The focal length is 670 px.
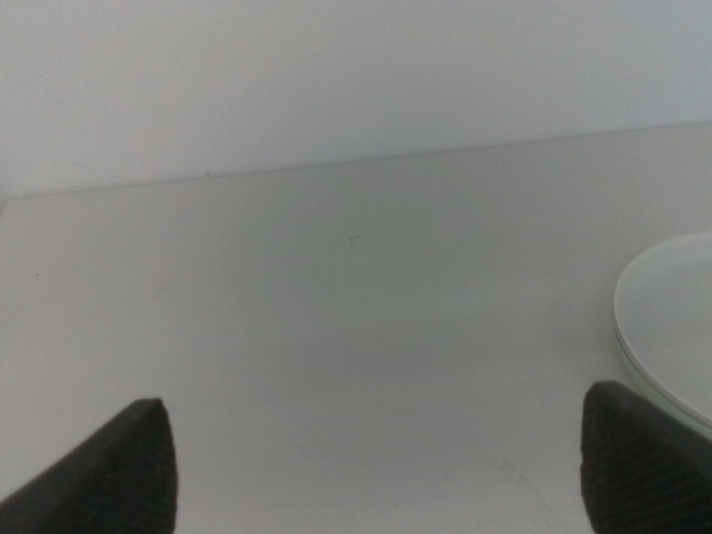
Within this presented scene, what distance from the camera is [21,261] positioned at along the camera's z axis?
0.531 meters

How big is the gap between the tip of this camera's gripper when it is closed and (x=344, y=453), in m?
0.268

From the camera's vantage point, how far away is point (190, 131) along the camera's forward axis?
0.589m

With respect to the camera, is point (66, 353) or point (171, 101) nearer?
point (66, 353)

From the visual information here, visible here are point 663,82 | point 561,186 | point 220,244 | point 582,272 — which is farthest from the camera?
point 663,82

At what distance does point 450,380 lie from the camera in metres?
0.420

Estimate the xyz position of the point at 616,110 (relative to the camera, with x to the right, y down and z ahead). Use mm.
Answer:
(247, -149, 640)

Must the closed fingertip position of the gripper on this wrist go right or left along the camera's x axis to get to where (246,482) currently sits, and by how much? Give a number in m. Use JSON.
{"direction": "left", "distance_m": 0.063}

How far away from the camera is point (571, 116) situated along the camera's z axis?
25.01 inches

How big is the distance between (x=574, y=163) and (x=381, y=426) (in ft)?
1.160

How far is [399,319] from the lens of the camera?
46.3cm

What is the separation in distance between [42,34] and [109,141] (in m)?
0.096

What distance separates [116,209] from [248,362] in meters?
0.234

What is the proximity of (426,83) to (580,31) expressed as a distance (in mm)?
141

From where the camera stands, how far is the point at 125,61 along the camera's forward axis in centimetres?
55.0

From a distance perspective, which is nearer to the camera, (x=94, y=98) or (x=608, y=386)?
(x=608, y=386)

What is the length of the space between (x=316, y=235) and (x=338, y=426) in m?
0.196

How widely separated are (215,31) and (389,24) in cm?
14.3

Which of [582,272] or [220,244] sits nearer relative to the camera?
[582,272]

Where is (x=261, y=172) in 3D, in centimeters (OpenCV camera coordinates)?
(-8.8, -8.8, 62.6)

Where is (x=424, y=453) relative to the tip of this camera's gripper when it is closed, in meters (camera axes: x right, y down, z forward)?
(0.034, 0.074, 0.259)

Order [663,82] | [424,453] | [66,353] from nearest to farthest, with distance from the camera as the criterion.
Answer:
[424,453] < [66,353] < [663,82]

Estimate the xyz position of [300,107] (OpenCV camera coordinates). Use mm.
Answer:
(-49, -140, 592)

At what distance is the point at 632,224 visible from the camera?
54.6 cm

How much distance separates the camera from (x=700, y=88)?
639mm

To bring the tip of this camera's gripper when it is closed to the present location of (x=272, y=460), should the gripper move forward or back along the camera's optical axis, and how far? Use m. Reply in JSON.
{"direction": "forward", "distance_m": 0.253}

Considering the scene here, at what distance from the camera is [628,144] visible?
25.53 inches
